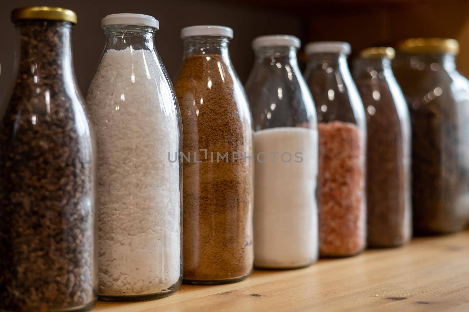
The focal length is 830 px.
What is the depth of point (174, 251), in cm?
78.9
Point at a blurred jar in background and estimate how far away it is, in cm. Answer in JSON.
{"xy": [338, 150], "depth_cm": 95.7}
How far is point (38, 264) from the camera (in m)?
0.699
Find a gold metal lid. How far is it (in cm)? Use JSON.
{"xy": [43, 14], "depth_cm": 70.5}
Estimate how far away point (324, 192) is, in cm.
95.8
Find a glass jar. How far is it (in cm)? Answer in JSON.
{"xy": [135, 163], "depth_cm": 75.9}
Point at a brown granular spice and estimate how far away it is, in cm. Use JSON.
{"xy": [214, 178], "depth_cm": 82.3}
